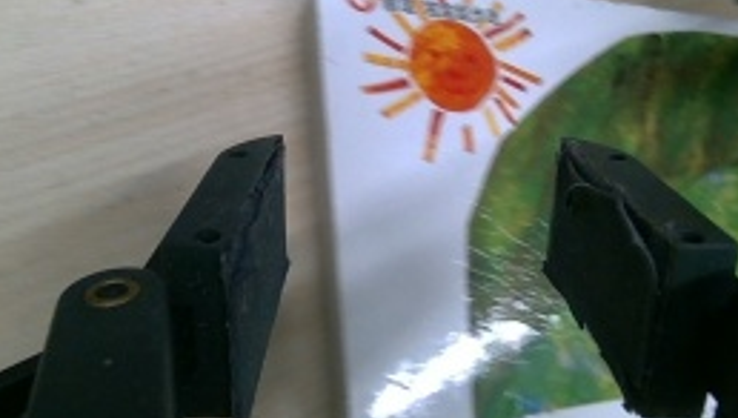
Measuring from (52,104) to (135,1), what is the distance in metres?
0.028

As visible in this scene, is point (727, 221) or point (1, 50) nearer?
point (1, 50)

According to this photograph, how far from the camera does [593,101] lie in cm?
15.5

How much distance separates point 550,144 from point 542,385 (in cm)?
5.4

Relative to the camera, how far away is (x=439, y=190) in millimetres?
136

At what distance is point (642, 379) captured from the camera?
77 millimetres

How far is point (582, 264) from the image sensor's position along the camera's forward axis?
9.2cm

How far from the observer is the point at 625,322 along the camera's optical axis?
8.0 centimetres

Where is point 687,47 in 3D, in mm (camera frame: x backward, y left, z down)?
(-171, -90, -45)

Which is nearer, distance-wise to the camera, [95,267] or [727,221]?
[95,267]

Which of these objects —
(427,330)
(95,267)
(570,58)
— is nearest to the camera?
(95,267)

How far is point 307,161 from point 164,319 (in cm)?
6.9

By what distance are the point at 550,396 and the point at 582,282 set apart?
5.4 centimetres

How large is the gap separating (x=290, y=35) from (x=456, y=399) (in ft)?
0.279

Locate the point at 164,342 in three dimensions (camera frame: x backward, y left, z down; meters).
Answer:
(-0.062, 0.020, 0.013)

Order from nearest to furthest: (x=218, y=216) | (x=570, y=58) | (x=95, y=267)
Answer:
(x=218, y=216), (x=95, y=267), (x=570, y=58)

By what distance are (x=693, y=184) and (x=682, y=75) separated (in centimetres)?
3.1

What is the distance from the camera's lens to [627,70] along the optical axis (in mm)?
161

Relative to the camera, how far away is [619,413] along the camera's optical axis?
0.142 metres

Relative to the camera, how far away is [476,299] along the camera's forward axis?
0.135 m

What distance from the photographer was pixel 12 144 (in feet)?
0.352

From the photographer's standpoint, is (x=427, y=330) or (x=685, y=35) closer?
(x=427, y=330)

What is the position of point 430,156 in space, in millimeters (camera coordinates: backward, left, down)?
(-135, -13, -12)
